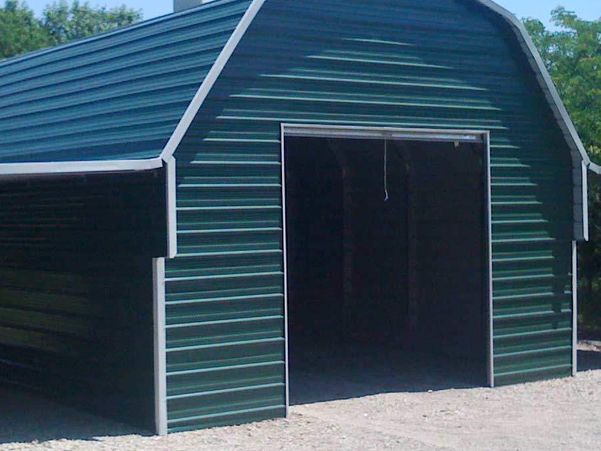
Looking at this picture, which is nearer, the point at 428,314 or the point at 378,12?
the point at 378,12

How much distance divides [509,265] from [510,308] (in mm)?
462

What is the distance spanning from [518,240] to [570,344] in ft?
4.79

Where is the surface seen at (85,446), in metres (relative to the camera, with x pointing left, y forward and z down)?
(1.73, 8.63, 1.77)

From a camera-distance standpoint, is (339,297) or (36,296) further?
(339,297)

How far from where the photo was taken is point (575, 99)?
704 inches

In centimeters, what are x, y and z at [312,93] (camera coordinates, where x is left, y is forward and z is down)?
(-12, 1016, -126)

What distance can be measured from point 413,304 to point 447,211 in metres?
1.50

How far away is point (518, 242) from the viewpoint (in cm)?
1163

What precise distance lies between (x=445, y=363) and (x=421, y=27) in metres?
4.26

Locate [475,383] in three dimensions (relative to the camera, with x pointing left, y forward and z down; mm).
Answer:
(-1896, 11661, 1705)

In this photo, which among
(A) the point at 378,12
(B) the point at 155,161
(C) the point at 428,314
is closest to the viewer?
(B) the point at 155,161

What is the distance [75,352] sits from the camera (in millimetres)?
10183

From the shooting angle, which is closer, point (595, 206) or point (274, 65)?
point (274, 65)

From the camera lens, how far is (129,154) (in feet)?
30.8

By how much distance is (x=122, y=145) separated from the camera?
31.7 feet

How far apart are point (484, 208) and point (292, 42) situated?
2.92m

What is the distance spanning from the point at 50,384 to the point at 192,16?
389 cm

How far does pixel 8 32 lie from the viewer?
1440 inches

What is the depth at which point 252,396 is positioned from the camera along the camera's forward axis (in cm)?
964

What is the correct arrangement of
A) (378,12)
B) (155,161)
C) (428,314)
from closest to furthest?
(155,161)
(378,12)
(428,314)

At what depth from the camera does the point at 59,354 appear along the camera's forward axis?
1044cm

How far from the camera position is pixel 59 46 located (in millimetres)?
12805
